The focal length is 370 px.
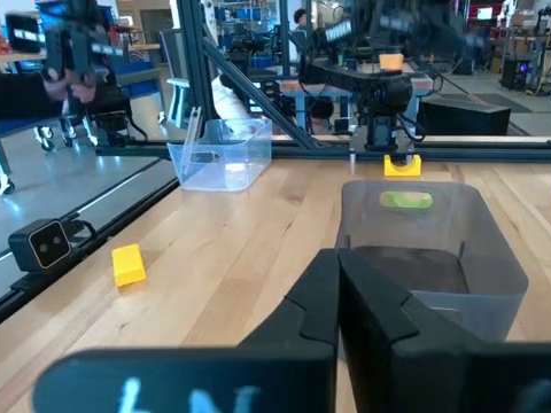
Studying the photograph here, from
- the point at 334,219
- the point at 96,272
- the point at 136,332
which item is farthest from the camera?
the point at 334,219

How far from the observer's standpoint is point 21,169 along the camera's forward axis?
364.6cm

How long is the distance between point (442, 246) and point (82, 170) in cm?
364.5

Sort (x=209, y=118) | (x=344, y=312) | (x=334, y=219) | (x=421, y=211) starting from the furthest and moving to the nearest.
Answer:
1. (x=209, y=118)
2. (x=334, y=219)
3. (x=421, y=211)
4. (x=344, y=312)

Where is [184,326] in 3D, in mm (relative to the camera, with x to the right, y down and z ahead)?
(-83, 110, 347)

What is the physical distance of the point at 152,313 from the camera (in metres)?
0.367

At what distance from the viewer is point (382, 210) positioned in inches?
16.43

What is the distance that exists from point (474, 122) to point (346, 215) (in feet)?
7.440

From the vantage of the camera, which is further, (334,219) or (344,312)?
(334,219)

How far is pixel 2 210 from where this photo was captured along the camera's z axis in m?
2.788

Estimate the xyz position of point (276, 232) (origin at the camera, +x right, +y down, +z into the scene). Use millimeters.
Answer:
(2, 34, 494)

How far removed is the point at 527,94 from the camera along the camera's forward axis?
450.4 centimetres

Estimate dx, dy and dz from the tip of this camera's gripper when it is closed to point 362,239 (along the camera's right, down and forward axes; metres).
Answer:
(0.083, 0.020, 0.326)

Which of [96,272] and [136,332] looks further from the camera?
[96,272]

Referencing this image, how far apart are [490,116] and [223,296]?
93.44 inches

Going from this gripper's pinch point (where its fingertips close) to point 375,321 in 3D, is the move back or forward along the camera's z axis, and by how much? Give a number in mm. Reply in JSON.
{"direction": "back", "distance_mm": 40}

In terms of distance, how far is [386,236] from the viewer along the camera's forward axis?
42.6cm

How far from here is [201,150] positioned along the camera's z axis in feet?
2.006

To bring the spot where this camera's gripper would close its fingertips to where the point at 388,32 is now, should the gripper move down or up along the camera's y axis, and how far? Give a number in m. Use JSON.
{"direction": "up", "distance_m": 0.286}

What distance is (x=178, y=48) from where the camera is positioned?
75.3cm

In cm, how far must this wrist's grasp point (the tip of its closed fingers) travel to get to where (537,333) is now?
28.2

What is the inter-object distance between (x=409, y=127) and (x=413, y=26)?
0.806 ft

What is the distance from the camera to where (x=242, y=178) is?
2.020ft

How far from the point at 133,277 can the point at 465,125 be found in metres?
2.421

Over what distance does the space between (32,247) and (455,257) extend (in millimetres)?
461

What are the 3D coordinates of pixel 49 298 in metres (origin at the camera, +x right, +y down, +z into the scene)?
(-0.235, 0.097, 0.407)

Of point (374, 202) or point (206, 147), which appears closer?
point (374, 202)
